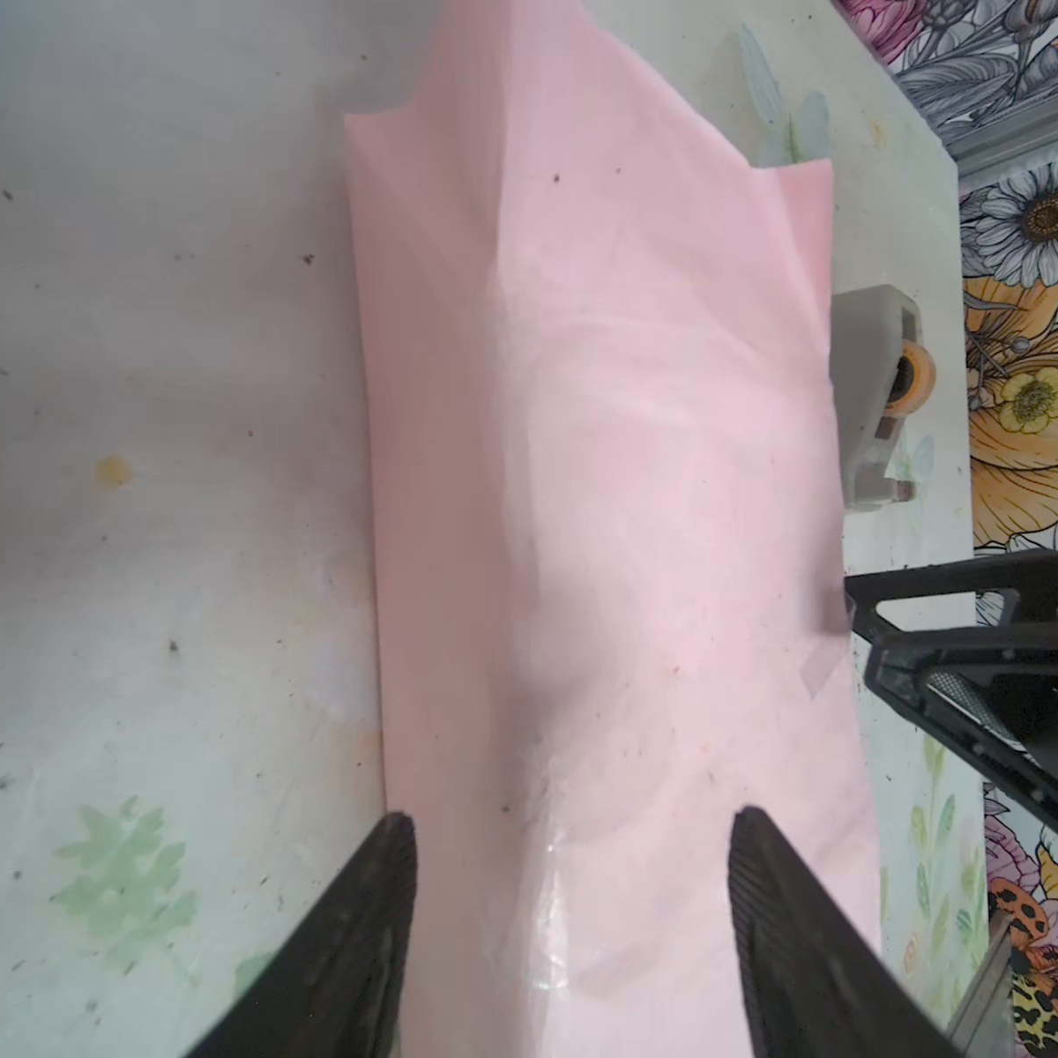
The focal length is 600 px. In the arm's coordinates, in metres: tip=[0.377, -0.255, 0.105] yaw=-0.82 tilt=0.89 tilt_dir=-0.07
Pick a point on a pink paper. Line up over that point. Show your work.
Pink paper: at (594, 273)
Where the gripper would land: (343, 736)
Offset right in the picture ~ 0.016 m
Offset up in the picture ~ 0.097 m
Picture right, in the arm's axes = (cos(yaw), sin(yaw)) = (cos(-0.82), sin(-0.82)) = (0.682, -0.731)
Picture up, in the arm's axes = (-sin(yaw), cos(yaw)) = (0.731, 0.682)
Move = offset right * picture right + offset up * picture up = 0.016 * (0.682, -0.731) + 0.097 * (0.731, 0.682) = (0.082, 0.054) m
New position = tip + move = (0.377, -0.255) + (0.082, 0.054) = (0.459, -0.201) m
Length of the move = sqrt(0.082**2 + 0.054**2) = 0.098 m
Lined up already (within 0.02 m)? 0.098 >= 0.02, so no
